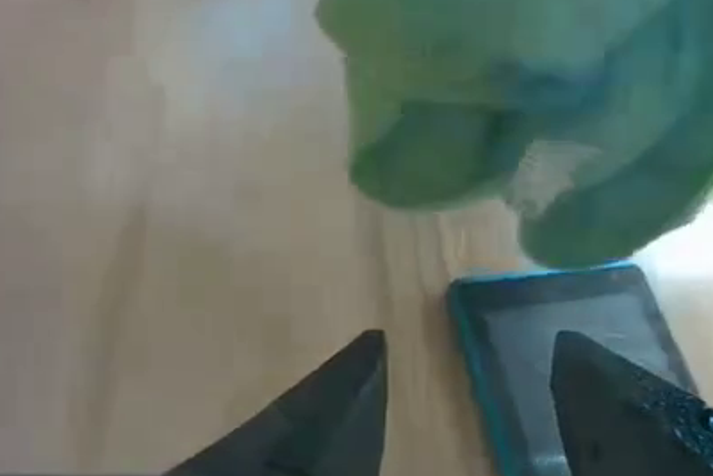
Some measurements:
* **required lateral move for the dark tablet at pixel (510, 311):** Right.
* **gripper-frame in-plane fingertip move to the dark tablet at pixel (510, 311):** 2.2 cm to the right / 5.0 cm down.
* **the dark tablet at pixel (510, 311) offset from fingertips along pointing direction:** 12.9 cm.
